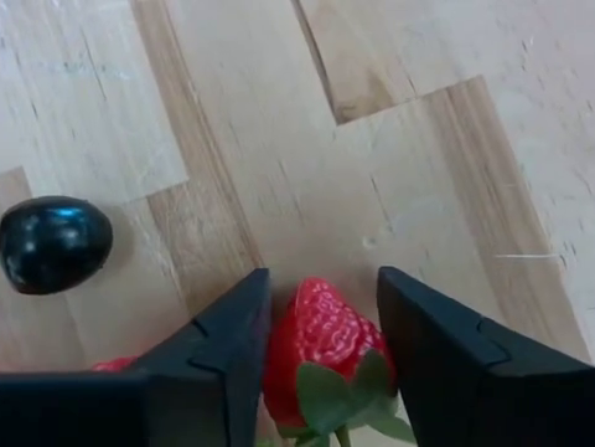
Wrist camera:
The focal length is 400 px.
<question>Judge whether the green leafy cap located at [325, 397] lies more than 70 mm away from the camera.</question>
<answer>yes</answer>
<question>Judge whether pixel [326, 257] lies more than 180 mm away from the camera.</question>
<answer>no</answer>
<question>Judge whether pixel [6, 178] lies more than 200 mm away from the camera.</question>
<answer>no</answer>
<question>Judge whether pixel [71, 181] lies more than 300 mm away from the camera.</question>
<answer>no</answer>
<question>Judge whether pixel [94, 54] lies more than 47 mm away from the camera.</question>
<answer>yes</answer>
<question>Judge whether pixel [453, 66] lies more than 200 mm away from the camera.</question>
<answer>no</answer>
